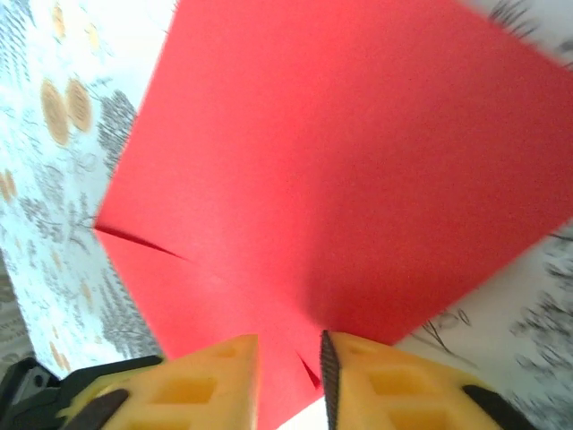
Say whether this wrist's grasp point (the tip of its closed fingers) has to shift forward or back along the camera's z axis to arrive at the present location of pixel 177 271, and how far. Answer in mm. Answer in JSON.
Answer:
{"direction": "forward", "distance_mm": 29}

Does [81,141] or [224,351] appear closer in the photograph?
[224,351]

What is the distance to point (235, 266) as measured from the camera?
10.8 centimetres

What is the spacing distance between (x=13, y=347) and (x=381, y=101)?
735mm

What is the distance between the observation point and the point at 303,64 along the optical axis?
0.258ft

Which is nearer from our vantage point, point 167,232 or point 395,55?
point 395,55

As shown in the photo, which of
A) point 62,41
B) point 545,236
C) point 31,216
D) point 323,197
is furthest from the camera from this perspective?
point 31,216

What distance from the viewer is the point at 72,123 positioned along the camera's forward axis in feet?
0.641

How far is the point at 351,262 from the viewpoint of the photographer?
90mm

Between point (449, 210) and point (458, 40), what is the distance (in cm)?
3.2

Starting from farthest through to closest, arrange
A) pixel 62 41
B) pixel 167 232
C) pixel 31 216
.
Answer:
pixel 31 216, pixel 62 41, pixel 167 232

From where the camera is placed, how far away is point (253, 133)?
0.091m

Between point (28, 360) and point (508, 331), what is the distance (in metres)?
0.202

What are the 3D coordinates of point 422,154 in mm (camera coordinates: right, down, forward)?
(27, -12, 72)

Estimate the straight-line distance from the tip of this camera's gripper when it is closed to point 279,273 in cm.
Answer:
2.1

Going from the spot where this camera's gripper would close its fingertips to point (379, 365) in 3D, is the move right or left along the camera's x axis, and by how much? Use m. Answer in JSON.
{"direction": "right", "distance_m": 0.017}

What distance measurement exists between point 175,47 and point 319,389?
0.363 ft

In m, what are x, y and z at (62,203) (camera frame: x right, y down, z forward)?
(-0.161, -0.008, 0.246)

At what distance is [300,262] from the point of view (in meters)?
0.099

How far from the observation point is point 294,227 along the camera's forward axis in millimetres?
97

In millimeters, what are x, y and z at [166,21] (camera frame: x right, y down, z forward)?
(-42, -66, 119)

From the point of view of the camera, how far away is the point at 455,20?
6.2cm

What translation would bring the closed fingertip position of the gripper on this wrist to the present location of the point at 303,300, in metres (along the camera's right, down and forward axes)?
(0.003, -0.010, 0.010)

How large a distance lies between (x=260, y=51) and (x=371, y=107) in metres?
0.030

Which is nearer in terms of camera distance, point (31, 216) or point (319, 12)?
point (319, 12)

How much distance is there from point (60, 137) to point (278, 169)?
0.618 feet

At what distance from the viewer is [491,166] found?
0.065 meters
